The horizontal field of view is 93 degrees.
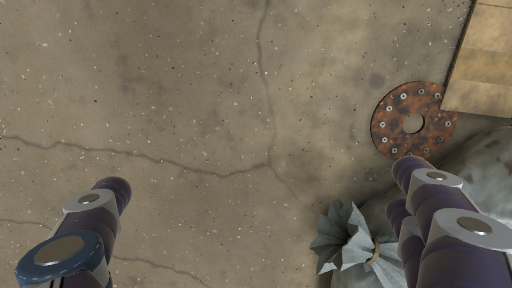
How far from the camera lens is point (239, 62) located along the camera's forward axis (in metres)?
0.384

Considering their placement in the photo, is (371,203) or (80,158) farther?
(80,158)

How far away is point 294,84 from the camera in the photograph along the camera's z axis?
0.391 m

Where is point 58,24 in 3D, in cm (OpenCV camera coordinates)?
(-30.3, -18.4, 37.5)

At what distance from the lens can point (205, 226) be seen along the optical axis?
47.8cm

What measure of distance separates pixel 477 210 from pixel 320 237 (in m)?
0.316

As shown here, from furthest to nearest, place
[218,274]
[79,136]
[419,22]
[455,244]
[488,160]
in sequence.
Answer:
1. [218,274]
2. [79,136]
3. [419,22]
4. [488,160]
5. [455,244]

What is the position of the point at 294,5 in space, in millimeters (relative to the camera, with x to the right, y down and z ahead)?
(56, -203, 358)

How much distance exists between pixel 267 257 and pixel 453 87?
0.440 meters

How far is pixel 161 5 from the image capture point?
363 mm

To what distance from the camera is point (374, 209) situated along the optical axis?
1.285ft

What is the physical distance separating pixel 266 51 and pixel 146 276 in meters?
0.514

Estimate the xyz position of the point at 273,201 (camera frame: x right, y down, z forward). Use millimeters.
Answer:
(33, 108, 457)

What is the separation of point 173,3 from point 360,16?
277 millimetres

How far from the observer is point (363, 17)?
35.9 centimetres

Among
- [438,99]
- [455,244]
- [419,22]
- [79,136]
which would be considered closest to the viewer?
[455,244]

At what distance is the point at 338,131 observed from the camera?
0.412 metres

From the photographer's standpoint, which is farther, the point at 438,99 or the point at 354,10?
the point at 438,99

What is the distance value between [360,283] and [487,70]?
14.50 inches

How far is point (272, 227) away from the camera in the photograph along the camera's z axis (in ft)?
1.555

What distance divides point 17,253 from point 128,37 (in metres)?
0.516

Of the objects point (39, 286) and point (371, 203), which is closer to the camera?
point (39, 286)

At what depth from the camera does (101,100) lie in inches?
16.10
